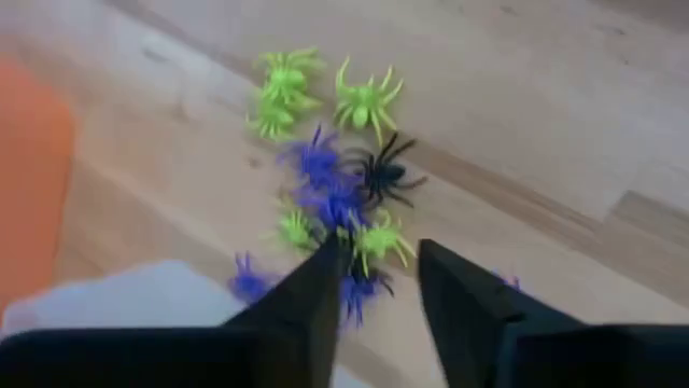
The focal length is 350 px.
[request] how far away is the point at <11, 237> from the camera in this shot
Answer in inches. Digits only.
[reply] 7.7
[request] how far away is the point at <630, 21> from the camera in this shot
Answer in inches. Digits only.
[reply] 4.1
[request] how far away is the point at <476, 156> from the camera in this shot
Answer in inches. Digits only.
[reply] 5.0
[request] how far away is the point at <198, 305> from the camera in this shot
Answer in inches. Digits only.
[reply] 7.3
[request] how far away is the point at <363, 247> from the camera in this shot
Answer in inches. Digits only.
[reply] 5.6
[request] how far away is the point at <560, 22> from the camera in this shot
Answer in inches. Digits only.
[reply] 4.3
